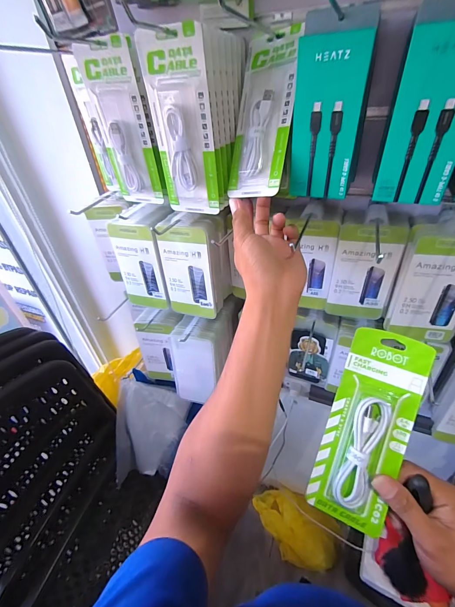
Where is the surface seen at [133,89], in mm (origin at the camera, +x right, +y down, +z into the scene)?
(-116, -264, 364)

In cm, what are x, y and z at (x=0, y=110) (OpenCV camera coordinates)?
(-46.5, -39.6, 60.5)

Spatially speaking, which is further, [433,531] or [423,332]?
[423,332]

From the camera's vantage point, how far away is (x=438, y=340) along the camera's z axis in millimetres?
452

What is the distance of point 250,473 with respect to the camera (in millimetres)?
315

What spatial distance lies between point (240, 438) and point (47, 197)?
752 millimetres

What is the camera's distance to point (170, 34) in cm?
30.4

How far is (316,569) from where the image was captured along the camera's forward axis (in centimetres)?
108.9

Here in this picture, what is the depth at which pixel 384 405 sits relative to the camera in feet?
1.009

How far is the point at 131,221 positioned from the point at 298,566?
1.317 m

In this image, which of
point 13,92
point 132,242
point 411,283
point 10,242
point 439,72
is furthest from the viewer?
point 10,242

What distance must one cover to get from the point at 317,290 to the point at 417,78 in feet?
0.987

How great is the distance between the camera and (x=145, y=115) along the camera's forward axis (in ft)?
1.263

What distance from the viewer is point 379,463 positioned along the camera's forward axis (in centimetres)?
30.7

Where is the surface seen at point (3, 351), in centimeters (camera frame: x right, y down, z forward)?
(-52.2, 11.1, 68.7)

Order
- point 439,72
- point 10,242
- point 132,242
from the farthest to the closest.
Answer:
point 10,242 → point 132,242 → point 439,72

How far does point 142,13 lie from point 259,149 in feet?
0.801

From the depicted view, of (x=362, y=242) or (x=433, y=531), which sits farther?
(x=362, y=242)

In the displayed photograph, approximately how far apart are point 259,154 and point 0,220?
76.2 cm

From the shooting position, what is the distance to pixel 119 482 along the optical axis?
759 millimetres

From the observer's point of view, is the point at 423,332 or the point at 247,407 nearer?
the point at 247,407

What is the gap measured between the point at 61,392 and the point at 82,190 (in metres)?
0.531

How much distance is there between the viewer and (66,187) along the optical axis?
0.757 m
